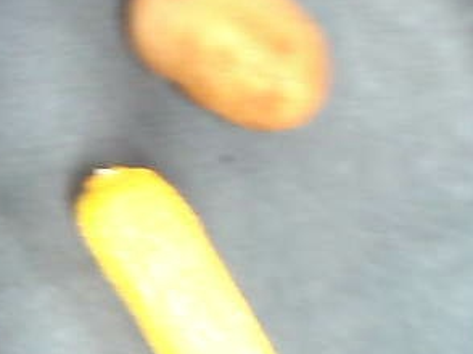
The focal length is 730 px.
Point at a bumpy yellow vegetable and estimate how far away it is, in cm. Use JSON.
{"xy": [152, 246], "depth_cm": 27.7}
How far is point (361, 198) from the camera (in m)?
0.37
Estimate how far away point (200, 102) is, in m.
0.33
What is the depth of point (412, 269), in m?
0.37
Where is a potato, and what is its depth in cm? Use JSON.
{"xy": [216, 26], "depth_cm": 30.1}
